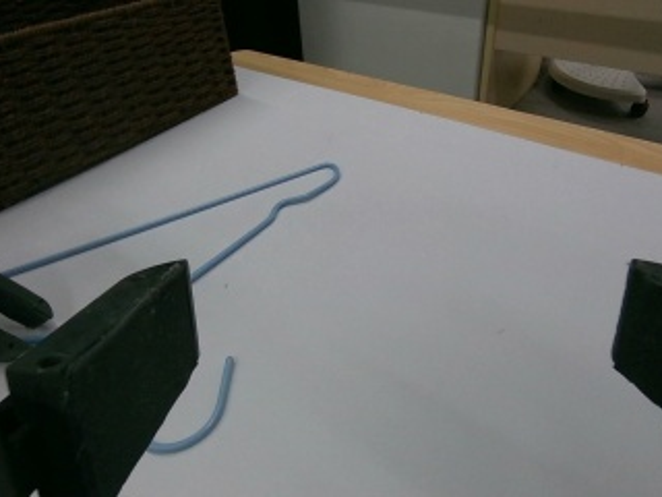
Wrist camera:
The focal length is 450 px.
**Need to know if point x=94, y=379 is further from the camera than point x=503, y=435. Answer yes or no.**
no

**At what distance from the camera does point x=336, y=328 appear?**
around 27.3 centimetres

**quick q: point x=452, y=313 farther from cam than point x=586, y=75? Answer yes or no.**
no

